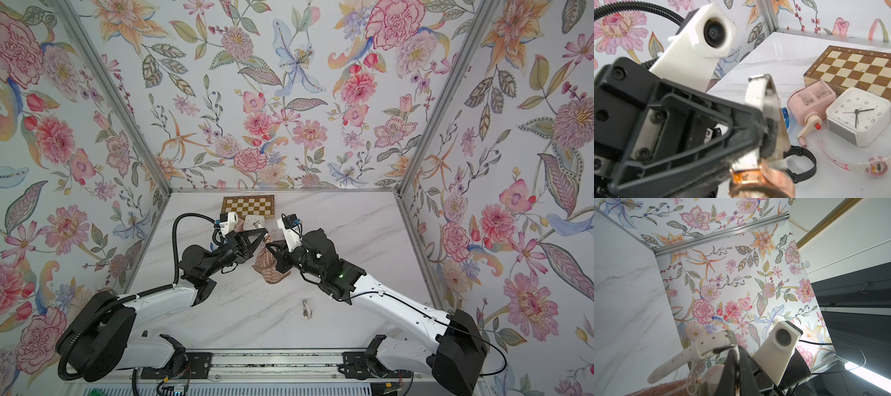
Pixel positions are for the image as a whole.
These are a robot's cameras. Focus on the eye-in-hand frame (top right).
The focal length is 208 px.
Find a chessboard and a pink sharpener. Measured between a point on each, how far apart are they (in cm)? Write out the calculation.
Chessboard: at (877, 76), depth ≈ 42.4 cm
Pink sharpener: at (810, 103), depth ≈ 41.7 cm
Difference across the image ≈ 14.9 cm
Depth difference = 42.4 − 41.7 = 0.7 cm
Distance = √(difference across the image² + depth difference²) = √(14.9² + 0.7²) = 14.9 cm
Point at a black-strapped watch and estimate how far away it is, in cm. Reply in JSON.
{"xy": [803, 163], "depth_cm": 39.4}
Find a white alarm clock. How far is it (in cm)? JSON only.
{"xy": [859, 115], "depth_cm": 37.7}
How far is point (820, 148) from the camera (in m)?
0.402
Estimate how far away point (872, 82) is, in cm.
42.0
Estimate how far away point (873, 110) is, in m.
0.370
